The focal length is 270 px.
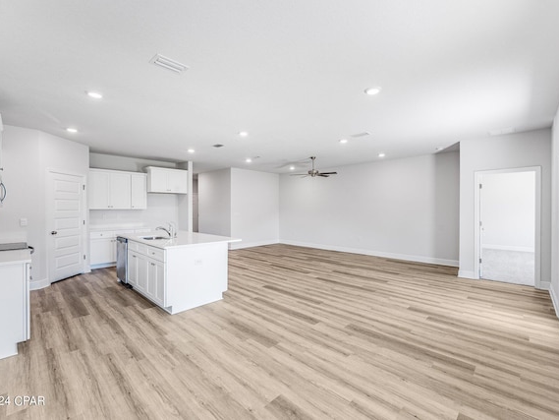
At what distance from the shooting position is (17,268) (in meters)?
2.79

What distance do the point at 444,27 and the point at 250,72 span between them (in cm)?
165

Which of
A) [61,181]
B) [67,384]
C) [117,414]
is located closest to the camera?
[117,414]

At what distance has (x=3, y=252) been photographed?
3161mm

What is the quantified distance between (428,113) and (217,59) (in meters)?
2.92

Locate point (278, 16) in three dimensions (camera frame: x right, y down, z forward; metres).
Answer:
(0.00, -1.32, 1.82)

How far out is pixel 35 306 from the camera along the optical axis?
3.94 meters

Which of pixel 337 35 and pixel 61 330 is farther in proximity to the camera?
pixel 61 330

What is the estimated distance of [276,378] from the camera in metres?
2.25

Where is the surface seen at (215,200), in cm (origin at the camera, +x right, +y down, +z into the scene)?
(-226, -35, 962)

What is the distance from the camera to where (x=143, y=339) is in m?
2.94

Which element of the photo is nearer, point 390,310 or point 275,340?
point 275,340

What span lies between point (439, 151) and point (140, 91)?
20.8 feet

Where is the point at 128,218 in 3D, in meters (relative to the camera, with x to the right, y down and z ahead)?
(-3.90, 0.23, 7.07)

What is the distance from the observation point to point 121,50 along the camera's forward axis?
229cm

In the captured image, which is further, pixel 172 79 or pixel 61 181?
pixel 61 181

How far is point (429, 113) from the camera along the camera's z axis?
12.0 ft

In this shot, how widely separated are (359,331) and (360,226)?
5.38 meters

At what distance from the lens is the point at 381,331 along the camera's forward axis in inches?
120

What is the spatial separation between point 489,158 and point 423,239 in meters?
2.60

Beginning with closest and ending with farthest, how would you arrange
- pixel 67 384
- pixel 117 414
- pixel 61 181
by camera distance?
pixel 117 414
pixel 67 384
pixel 61 181

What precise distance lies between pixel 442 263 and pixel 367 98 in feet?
17.2

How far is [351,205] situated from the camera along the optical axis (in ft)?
27.4
